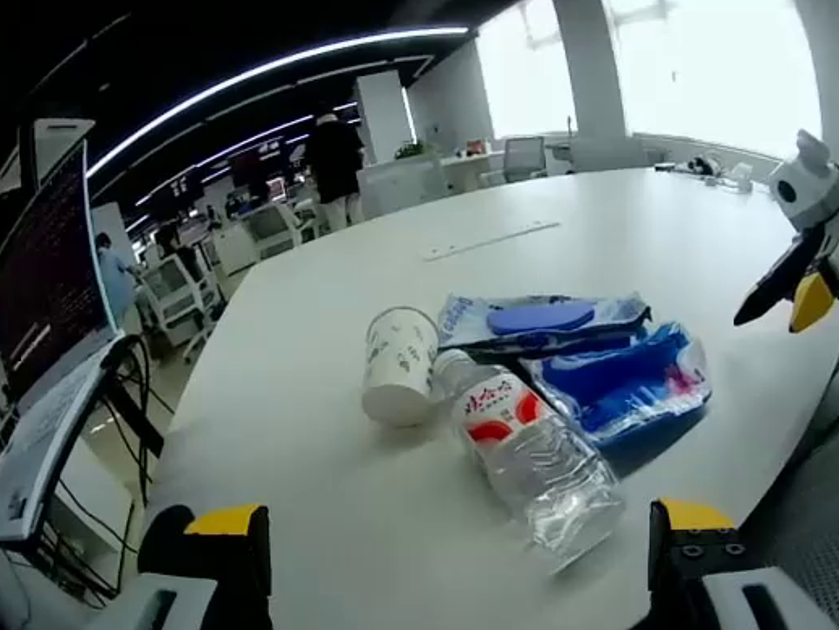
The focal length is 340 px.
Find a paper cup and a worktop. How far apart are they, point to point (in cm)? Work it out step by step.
Paper cup: at (399, 363), depth ≈ 24.9 cm
Worktop: at (418, 604), depth ≈ 15.6 cm
Difference across the image ≈ 13.7 cm
Depth difference = 24.9 - 15.6 = 9.3 cm
Straight-line distance = √(difference across the image² + depth difference²) = √(13.7² + 9.3²) = 16.6 cm
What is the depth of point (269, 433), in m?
0.296
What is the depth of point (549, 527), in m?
0.153
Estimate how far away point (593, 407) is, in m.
0.213
